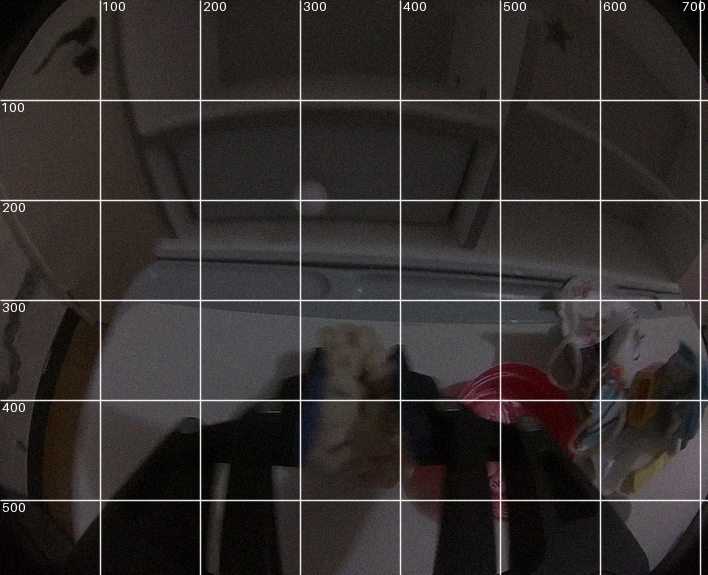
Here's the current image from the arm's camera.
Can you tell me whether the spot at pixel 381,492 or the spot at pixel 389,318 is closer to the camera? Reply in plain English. Between the spot at pixel 381,492 and the spot at pixel 389,318, the one closer to the camera is the spot at pixel 381,492.
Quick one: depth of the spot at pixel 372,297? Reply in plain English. The photo places the spot at pixel 372,297 at a depth of 6.9 inches.
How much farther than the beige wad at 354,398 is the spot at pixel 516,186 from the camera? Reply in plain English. The depth of the spot at pixel 516,186 minus the depth of the beige wad at 354,398 comes out to 7.2 inches.
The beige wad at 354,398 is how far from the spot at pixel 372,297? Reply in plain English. Going straight from the spot at pixel 372,297 to the beige wad at 354,398 covers 3.2 inches.
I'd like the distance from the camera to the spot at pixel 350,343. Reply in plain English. The distance from the camera to the spot at pixel 350,343 is 5.0 inches.
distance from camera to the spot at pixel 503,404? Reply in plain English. The spot at pixel 503,404 has a depth from the camera of 4.7 inches.
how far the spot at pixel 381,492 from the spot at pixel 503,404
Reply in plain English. In the real scene, the spot at pixel 381,492 and the spot at pixel 503,404 are separated by 3.0 inches, point to point.
